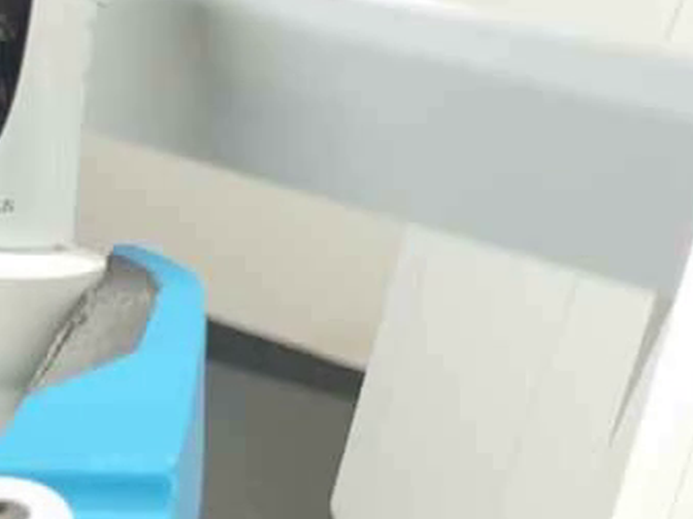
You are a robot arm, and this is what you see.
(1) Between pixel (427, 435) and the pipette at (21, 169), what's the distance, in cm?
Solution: 35.9cm
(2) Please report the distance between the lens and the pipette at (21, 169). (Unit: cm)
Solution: 11.7cm
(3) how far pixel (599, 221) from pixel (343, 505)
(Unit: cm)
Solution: 38.5cm
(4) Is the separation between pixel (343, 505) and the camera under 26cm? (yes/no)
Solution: no
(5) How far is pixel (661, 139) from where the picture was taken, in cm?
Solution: 19.2cm
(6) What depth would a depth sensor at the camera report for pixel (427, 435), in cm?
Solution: 45.2cm
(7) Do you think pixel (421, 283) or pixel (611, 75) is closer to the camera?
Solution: pixel (611, 75)
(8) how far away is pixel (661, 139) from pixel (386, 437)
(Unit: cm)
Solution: 33.0cm
